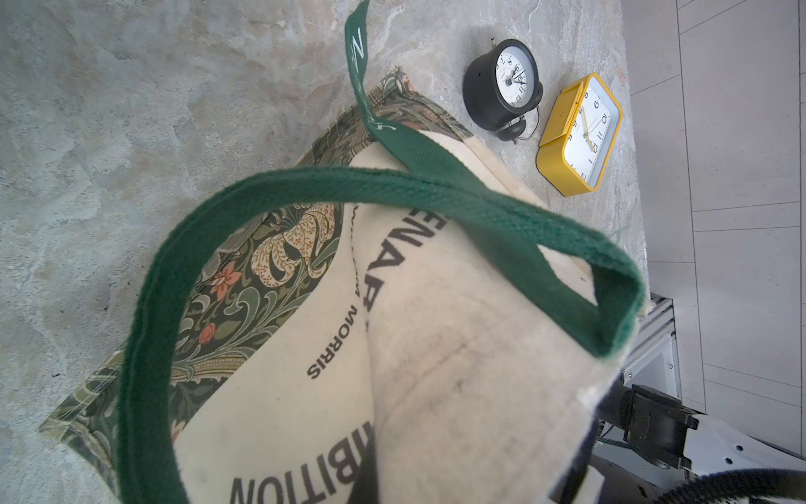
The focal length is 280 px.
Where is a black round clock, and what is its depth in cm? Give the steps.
Pixel: (502, 88)
Opposite edges: (468, 68), (537, 104)
Span in pixels = sqrt((537 - 468)**2 + (104 - 68)**2) = 78 px
Physical span ~ 10.6 cm
Depth = focal length * physical span / span in pixels = 280 * 10.6 / 78 = 38.1 cm
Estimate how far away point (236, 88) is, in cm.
26.3
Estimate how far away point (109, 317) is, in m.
0.233
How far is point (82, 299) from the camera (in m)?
0.225
